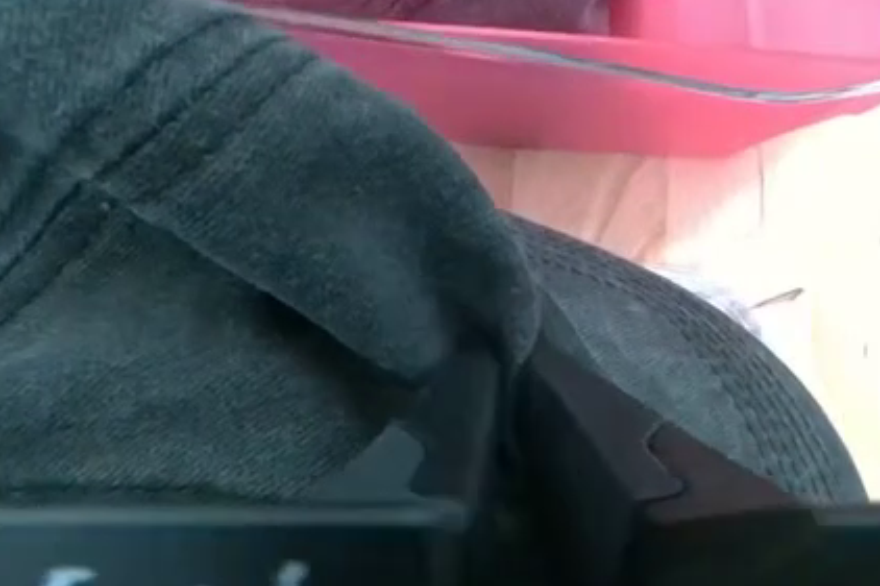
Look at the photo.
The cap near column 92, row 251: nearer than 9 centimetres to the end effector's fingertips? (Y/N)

Y

